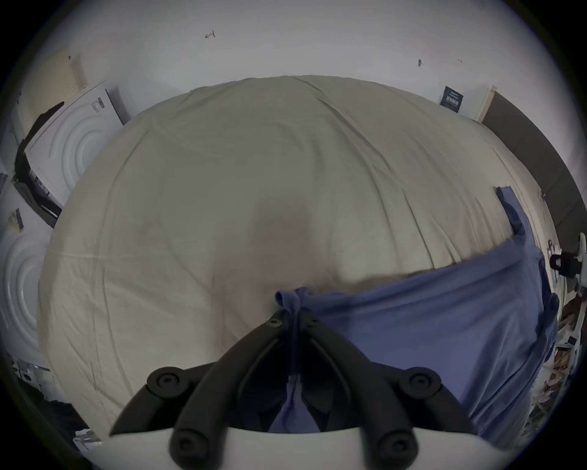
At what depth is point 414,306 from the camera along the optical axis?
0.118 m

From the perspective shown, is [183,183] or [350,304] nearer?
[350,304]

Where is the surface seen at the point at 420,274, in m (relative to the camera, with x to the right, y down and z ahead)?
(0.111, 0.034, 0.124)

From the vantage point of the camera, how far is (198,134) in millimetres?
240

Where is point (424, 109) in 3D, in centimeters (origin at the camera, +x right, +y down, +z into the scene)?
(42.0, -40.6, 35.4)

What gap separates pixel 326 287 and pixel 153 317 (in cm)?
15.5

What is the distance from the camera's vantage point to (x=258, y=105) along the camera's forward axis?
28.8 cm

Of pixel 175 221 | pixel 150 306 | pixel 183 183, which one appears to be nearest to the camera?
pixel 150 306

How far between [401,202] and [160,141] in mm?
423

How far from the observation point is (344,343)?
0.067 metres

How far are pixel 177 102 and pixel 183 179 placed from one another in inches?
21.11

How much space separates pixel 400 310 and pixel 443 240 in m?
0.094

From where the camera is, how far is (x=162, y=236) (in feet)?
0.487

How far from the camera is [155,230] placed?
0.152 m

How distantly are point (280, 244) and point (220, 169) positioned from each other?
0.411ft

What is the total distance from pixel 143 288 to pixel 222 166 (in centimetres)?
16.3

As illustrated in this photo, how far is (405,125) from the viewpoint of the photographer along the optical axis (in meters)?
0.260

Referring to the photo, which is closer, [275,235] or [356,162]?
[275,235]

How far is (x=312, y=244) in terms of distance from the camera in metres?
0.142

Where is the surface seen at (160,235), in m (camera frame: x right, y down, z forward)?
(-0.140, 0.000, 0.149)

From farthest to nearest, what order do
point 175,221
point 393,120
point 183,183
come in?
point 393,120 → point 183,183 → point 175,221

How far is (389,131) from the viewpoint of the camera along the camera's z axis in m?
0.238
